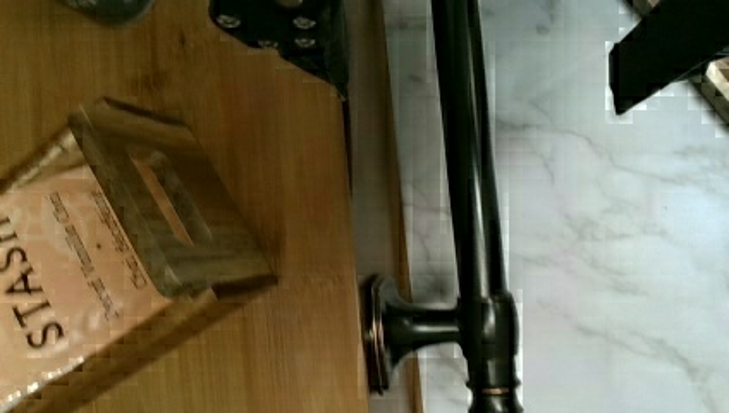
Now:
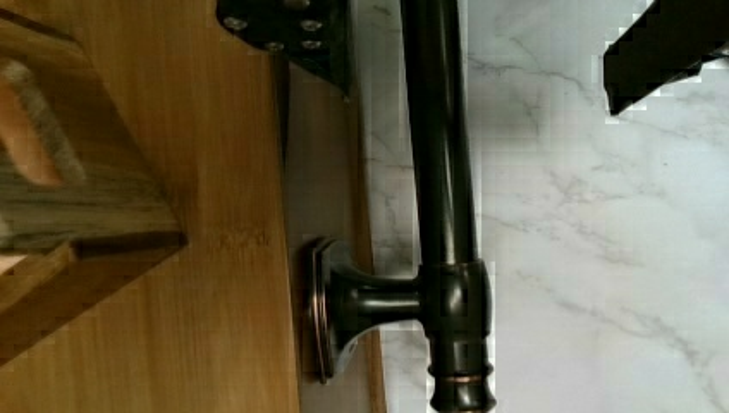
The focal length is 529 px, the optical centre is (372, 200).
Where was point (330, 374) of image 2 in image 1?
[386, 387]
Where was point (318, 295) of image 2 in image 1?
[377, 322]
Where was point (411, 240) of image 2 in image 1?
[444, 273]
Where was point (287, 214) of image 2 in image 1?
[356, 259]
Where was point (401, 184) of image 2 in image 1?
[435, 225]
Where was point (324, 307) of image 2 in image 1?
[381, 331]
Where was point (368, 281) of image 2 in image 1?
[415, 310]
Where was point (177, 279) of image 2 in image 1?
[269, 311]
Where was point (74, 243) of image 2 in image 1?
[214, 287]
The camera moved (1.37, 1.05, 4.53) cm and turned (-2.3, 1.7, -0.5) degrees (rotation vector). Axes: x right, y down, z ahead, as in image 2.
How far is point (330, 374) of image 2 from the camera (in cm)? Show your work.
Same point in image 1: (386, 387)
Lens distortion: small
Corrected for the turn = (386, 387) rotated by (2.3, -1.7, 0.5) degrees = (369, 363)
Parallax in x = 369 − 330 = 39 px
Pixels from centre = 369 − 372 = -3 px
Depth = (focal length × move right − pixels from centre × move ahead) / parallax = (529 × 1.37 − (-3) × 4.53) / 39 = (724.73 − (-13.59)) / 39 = 738.32 / 39 = 18.9 cm
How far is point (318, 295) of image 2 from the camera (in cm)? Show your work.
Same point in image 1: (377, 322)
Lens distortion: small
Corrected for the turn = (377, 322) rotated by (2.3, -1.7, 0.5) degrees = (360, 300)
Parallax in x = 360 − 318 = 42 px
Pixels from centre = 360 − 372 = -12 px
Depth = (focal length × move right − pixels from centre × move ahead) / parallax = (529 × 1.37 − (-12) × 4.53) / 42 = (724.73 − (-54.36)) / 42 = 779.09 / 42 = 18.5 cm
